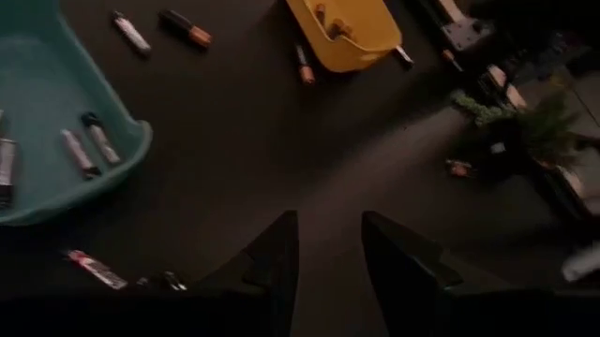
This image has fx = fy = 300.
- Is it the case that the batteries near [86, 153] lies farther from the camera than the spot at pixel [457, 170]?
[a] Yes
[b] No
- [b]
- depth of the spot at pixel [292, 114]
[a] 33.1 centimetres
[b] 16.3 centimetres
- [a]
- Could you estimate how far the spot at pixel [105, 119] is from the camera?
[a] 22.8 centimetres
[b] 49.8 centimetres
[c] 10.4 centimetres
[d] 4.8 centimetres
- [a]
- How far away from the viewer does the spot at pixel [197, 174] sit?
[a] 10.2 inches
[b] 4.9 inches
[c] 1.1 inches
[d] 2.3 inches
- [a]
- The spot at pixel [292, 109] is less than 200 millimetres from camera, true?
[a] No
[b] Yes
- [a]
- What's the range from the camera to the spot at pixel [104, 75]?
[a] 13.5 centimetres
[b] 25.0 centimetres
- [b]
